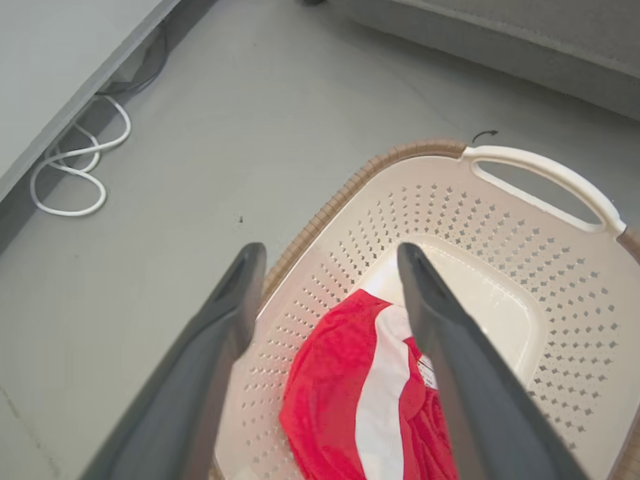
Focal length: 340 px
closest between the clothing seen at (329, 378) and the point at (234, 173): clothing seen at (329, 378)
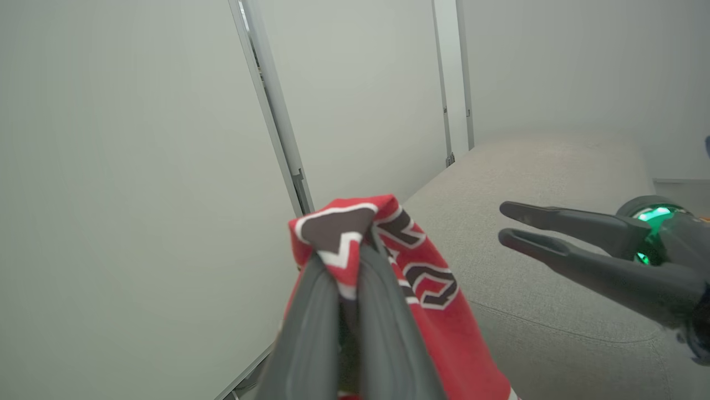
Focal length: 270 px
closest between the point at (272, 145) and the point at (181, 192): point at (181, 192)
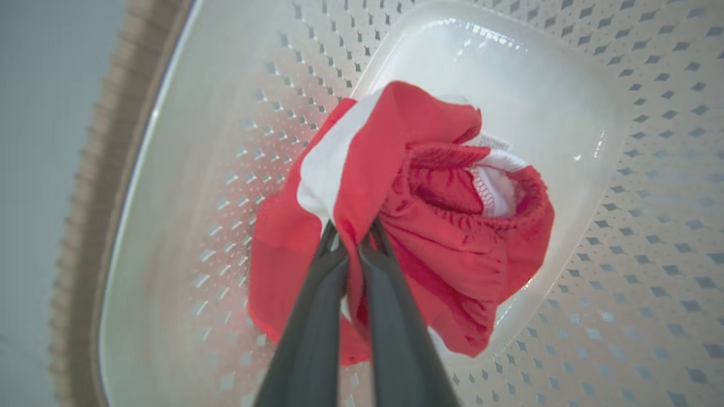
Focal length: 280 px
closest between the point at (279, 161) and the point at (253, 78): point at (253, 78)
